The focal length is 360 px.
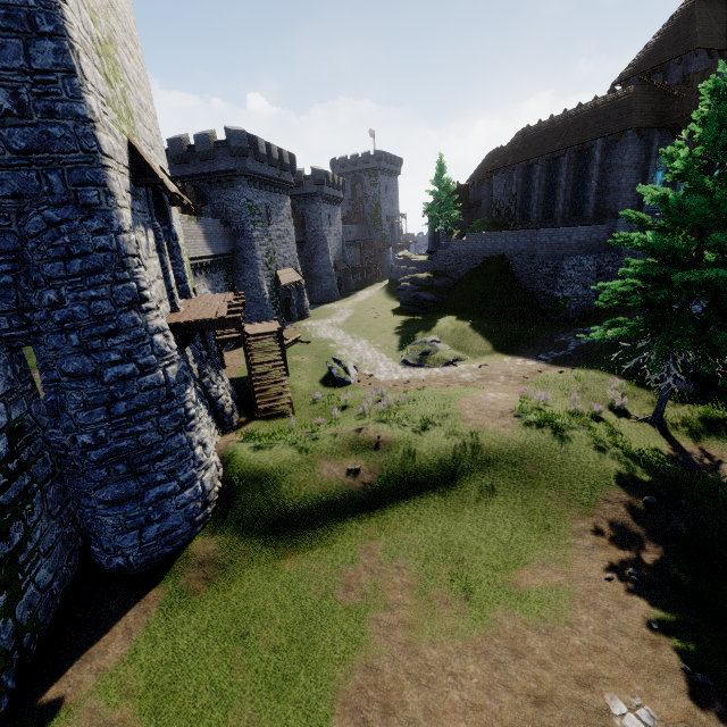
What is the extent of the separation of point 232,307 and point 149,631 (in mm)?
9484

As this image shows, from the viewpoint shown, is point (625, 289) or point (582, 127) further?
point (582, 127)

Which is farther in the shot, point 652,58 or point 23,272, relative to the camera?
point 652,58

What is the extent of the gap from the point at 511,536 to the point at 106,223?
42.7 feet

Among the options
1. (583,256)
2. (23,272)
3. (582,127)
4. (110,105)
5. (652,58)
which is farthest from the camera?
(652,58)

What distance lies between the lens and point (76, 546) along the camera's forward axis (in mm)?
9719

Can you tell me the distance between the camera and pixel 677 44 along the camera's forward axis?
29.0 metres

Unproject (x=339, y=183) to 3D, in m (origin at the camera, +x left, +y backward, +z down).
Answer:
(3.61, -53.75, -26.62)

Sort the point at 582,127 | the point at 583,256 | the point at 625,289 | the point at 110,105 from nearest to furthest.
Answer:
the point at 110,105
the point at 625,289
the point at 583,256
the point at 582,127

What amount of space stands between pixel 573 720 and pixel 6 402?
12.7 metres

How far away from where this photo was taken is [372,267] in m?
62.6

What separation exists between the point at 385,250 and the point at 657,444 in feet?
221

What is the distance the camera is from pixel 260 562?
32.6 ft

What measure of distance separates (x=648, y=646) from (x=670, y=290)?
935 cm

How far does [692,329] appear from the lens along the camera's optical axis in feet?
36.4

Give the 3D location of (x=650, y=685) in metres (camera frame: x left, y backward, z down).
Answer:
(-5.15, -6.53, 5.78)

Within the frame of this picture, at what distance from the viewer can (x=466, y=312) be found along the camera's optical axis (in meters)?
32.7

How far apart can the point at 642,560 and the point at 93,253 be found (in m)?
15.0

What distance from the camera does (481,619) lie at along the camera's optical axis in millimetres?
8086

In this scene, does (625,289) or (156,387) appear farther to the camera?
(625,289)

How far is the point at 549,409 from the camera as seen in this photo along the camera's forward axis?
15.6 m

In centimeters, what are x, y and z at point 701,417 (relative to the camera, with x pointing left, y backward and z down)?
(-1243, -1337, 198)

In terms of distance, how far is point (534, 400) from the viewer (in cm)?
1587
